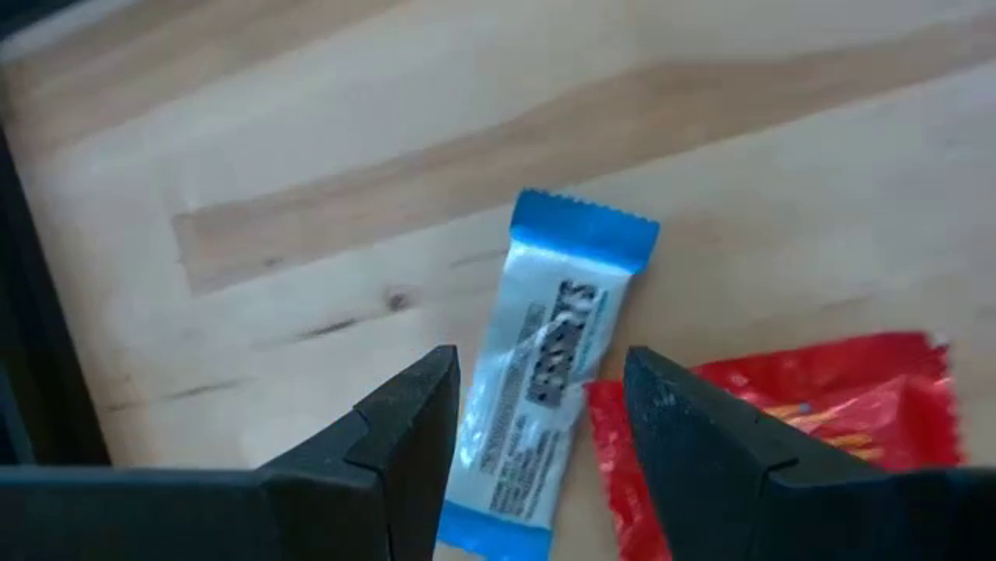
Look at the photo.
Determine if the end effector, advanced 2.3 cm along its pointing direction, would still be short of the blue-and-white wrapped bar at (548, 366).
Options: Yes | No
No
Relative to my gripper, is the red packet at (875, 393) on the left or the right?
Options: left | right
right
